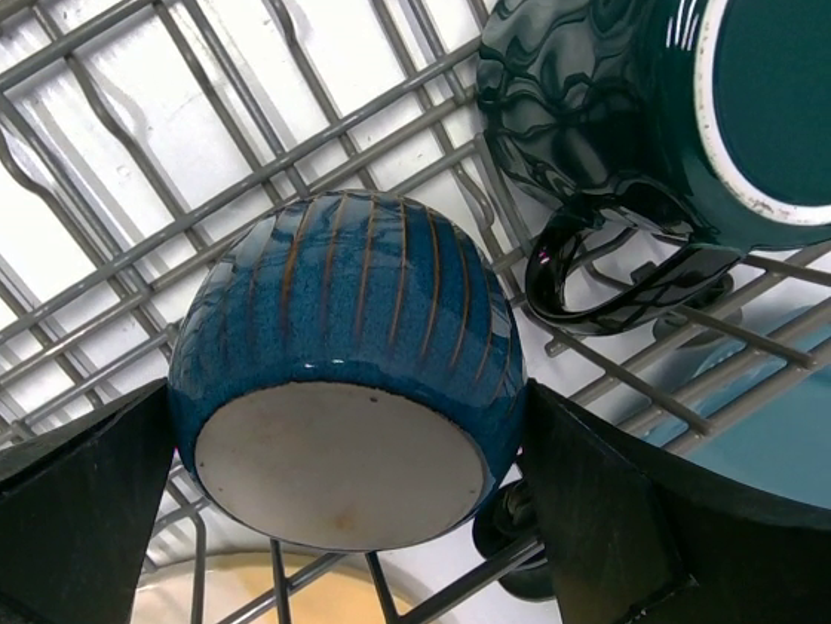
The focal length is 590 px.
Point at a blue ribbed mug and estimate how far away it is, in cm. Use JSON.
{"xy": [347, 372], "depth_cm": 10.4}
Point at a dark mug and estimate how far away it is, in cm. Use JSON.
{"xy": [655, 100], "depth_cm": 11.0}
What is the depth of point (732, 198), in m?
0.12
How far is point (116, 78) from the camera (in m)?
0.17
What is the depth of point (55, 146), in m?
0.17
